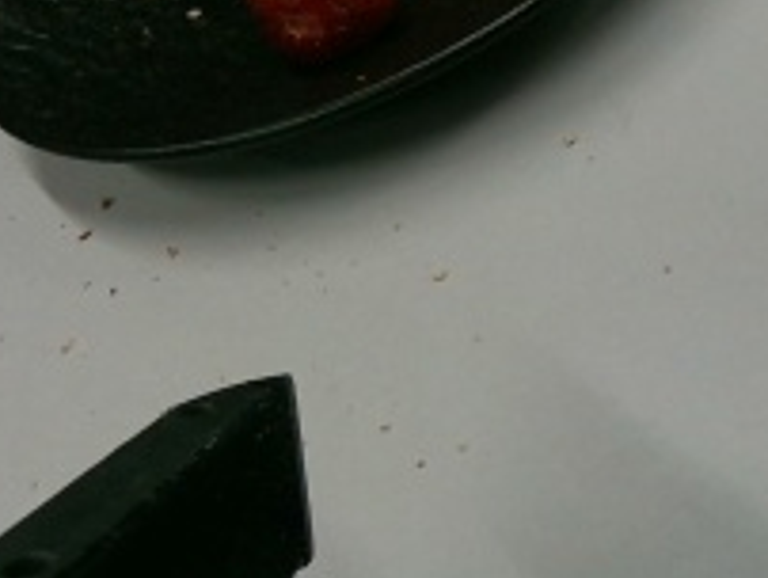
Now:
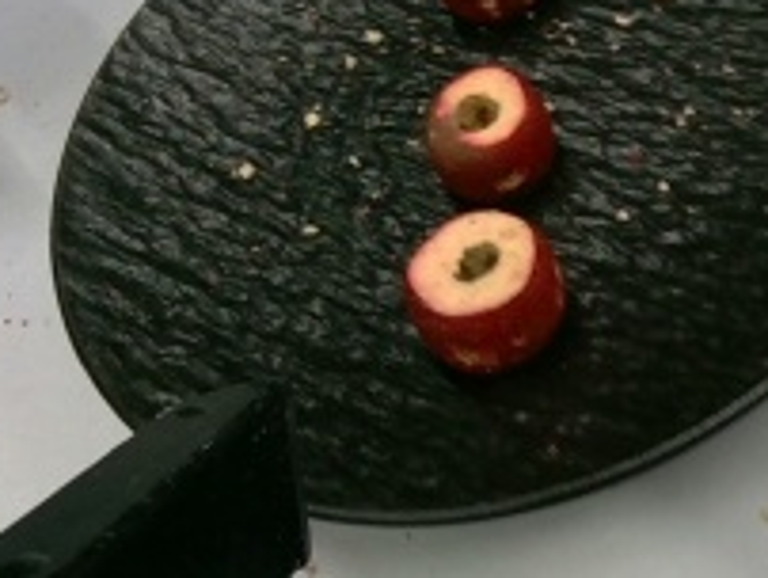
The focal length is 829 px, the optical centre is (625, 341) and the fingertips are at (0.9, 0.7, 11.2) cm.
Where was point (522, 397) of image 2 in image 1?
[349, 66]
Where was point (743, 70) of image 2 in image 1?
out of view
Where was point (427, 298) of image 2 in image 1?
out of view
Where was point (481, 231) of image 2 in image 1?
out of view
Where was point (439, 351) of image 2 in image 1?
[273, 31]
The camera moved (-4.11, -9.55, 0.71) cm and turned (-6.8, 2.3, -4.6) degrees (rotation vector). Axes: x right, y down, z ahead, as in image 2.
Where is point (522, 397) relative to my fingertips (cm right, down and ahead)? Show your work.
Match in image 1: (349, 66)
Lens distortion: small
With the camera's turn undone = (349, 66) rotated by (6.8, -2.3, 4.6) degrees = (325, -78)
Disparity in y = -78 − 397 = -475 px
Pixels from centre = -78 − 341 = -419 px
Depth = (focal length × move down − pixels from centre × move ahead) ÷ disparity = (829 × (-9.55) − (-419) × 0.71) ÷ (-475) = (-7916.95 − (-297.49)) ÷ (-475) = -7619.46 ÷ (-475) = 16.0 cm
Right of the camera = (x − centre x) × depth ÷ focal length = (522 − 625) × 16.0 ÷ 829 = -2.0 cm
Down from the camera = (y − centre y) × depth ÷ focal length = (397 − 341) × 16.0 ÷ 829 = 1.1 cm
From the fingertips = (right, down, depth) − fingertips = (-2.0, 1.1, 16.0) − (0.9, 0.7, 11.2) = (-2.9, 0.4, 4.8) cm
Between the fingers? no
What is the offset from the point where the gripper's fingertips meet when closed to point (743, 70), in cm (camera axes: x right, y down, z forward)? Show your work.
Match in image 1: out of view, so can't triangulate
Depth by eye ≈ 19.2 cm
Right of the camera = (x − centre x) × depth ÷ focal length = (743 − 625) × 19.2 ÷ 829 = 2.7 cm
Down from the camera = (y − centre y) × depth ÷ focal length = (70 − 341) × 19.2 ÷ 829 = -6.3 cm
From the fingertips = (right, down, depth) − fingertips = (2.7, -6.3, 19.2) − (0.9, 0.7, 11.2) = (1.8, -7.0, 8.0) cm
Between the fingers? no
